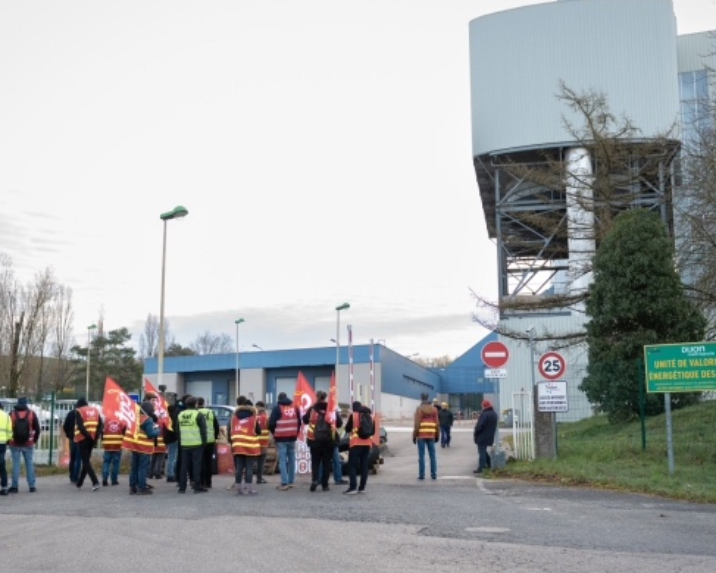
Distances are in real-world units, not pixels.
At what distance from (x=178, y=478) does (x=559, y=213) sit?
1307 inches

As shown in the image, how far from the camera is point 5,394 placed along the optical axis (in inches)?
1809

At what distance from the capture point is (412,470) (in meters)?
21.3

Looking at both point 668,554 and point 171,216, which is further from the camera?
point 171,216

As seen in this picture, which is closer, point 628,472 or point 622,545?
point 622,545

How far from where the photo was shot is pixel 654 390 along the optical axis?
18.1 meters

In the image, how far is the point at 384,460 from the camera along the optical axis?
25.7 m

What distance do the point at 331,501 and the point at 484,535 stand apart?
166 inches

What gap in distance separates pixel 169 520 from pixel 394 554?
3864mm

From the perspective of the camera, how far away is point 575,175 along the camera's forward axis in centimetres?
3268

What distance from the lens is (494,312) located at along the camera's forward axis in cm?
3470

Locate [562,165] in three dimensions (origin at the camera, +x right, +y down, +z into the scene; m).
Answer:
(7.76, -4.60, 33.05)

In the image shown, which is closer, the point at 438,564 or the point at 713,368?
the point at 438,564

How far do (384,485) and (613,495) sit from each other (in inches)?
174

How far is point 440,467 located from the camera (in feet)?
73.1

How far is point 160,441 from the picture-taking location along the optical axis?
18.3m

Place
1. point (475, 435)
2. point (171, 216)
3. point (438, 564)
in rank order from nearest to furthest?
point (438, 564)
point (475, 435)
point (171, 216)

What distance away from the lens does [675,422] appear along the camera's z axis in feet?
72.4

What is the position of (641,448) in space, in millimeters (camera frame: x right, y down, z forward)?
(6525, 3740, 19978)

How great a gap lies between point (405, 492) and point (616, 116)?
32388 millimetres

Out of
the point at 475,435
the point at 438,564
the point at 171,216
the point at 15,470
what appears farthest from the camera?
the point at 171,216

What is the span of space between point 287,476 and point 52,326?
126 ft

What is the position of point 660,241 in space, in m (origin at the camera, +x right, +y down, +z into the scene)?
(9.28, -1.37, 26.73)
